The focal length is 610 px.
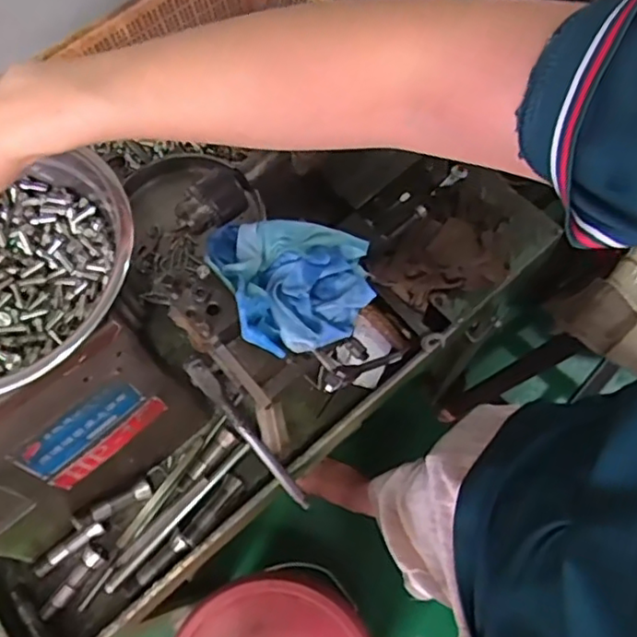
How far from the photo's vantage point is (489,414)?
0.596m

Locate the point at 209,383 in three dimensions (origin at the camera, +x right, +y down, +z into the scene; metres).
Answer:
(-0.095, 0.056, 0.529)

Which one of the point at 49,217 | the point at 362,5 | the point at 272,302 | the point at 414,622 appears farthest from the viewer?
the point at 414,622

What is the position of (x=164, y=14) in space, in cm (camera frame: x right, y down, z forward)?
(-18.6, -36.7, 70.4)

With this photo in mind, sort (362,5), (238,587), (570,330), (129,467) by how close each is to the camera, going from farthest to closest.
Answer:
(238,587) → (570,330) → (129,467) → (362,5)

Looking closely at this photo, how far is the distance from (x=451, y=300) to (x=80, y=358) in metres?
0.404

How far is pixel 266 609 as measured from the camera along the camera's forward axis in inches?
34.41

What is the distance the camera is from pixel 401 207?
53.2cm

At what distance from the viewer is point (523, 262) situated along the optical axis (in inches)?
26.73

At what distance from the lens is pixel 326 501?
48.62 inches

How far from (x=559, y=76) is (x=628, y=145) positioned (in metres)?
0.035

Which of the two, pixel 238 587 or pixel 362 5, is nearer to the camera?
pixel 362 5

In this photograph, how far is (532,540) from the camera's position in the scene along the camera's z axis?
395 mm

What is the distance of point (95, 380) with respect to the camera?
452 millimetres

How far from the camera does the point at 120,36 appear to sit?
2.248ft

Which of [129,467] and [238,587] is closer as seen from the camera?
[129,467]

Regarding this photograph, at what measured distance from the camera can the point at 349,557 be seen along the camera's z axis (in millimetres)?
1199

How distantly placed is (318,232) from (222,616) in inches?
25.15

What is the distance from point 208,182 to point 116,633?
16.45 inches

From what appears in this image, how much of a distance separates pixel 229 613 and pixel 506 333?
2.758 ft

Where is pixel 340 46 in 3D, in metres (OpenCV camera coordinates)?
(0.010, -0.119, 0.260)

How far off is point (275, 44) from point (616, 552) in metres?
0.282
